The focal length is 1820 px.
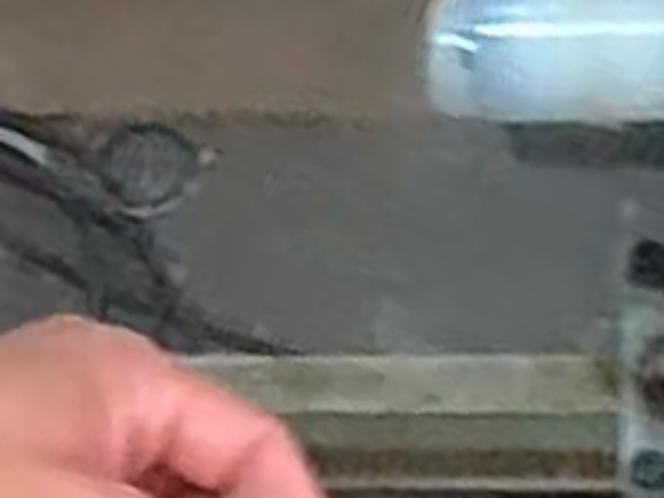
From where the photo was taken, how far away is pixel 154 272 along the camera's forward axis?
4.998ft

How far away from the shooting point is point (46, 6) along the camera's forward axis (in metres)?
1.564

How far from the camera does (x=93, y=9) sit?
156.3cm

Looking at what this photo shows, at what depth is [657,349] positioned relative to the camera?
619 mm

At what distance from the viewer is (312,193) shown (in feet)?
5.013

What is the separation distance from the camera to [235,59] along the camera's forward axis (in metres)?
1.565

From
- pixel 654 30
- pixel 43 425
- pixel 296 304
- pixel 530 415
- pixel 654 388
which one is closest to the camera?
pixel 43 425

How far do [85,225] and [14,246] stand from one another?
67 mm

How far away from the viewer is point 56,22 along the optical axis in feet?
5.143

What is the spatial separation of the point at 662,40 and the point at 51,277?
3.837ft

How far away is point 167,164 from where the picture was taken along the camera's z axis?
154.3 centimetres

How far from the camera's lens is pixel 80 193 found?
1.560 m

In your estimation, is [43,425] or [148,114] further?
[148,114]

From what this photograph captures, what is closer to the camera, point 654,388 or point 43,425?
point 43,425

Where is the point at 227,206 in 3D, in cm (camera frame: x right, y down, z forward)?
(-8.6, -3.5, 152.8)

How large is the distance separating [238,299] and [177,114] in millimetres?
178

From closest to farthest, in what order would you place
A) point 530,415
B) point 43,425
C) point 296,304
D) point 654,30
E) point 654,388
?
point 43,425, point 654,30, point 654,388, point 530,415, point 296,304

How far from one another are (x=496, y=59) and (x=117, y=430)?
0.418 ft

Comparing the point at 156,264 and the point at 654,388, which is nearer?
the point at 654,388

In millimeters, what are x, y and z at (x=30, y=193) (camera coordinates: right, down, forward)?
(-253, -47, 1570)

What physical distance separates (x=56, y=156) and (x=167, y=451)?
1.205m

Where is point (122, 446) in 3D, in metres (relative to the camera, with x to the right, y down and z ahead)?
(-0.043, 0.040, 0.381)

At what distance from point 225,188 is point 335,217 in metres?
0.095
